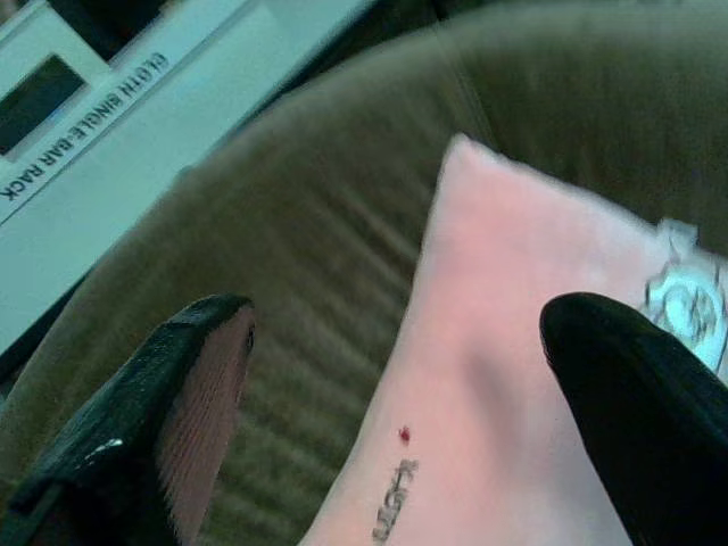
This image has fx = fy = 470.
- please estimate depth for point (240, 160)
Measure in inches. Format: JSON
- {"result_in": 16.0}
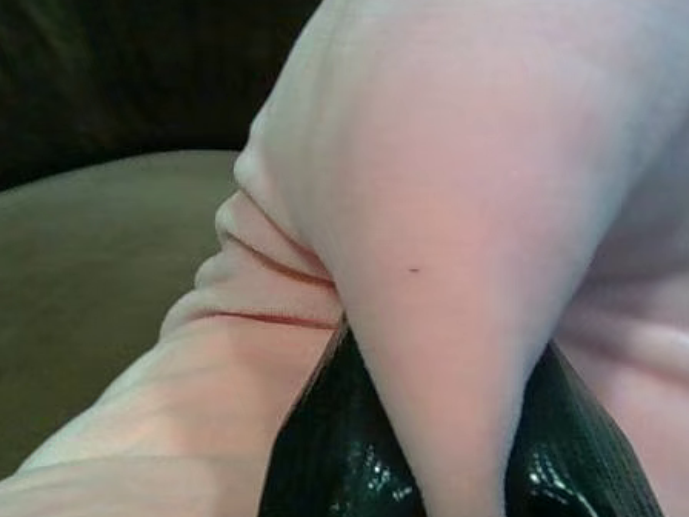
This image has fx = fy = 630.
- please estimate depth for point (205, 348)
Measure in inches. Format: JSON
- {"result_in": 5.4}
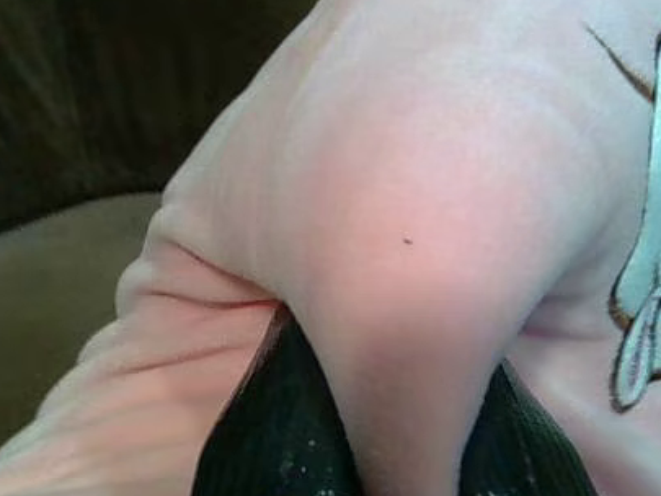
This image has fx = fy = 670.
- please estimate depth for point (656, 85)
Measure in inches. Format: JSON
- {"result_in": 4.2}
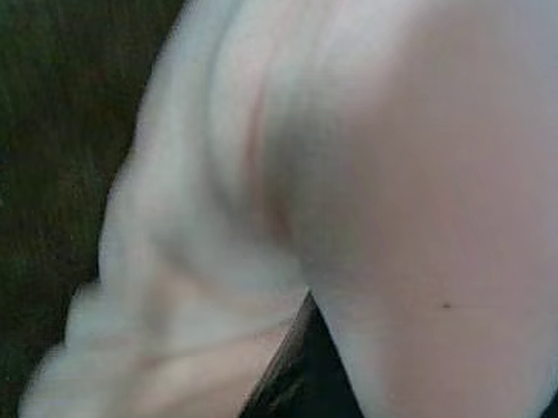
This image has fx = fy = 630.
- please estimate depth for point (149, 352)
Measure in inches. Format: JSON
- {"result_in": 4.7}
